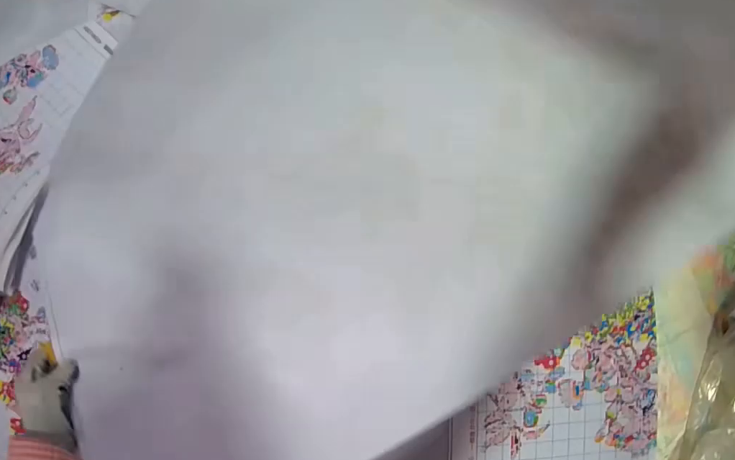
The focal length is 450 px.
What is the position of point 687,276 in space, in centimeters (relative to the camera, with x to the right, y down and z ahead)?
(49.1, 7.9, 55.5)

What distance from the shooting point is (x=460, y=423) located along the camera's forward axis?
516 millimetres

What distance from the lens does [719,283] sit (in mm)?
559

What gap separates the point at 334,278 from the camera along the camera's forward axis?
42.7 centimetres

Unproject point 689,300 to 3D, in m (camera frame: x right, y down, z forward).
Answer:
(0.496, 0.118, 0.552)

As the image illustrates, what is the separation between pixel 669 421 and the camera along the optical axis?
1.658 ft

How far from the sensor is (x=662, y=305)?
0.56 meters

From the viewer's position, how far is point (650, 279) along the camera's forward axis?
41.5cm

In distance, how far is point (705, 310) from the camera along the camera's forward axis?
1.786ft

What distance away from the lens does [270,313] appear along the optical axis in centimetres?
44.5

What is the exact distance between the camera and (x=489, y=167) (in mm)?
368
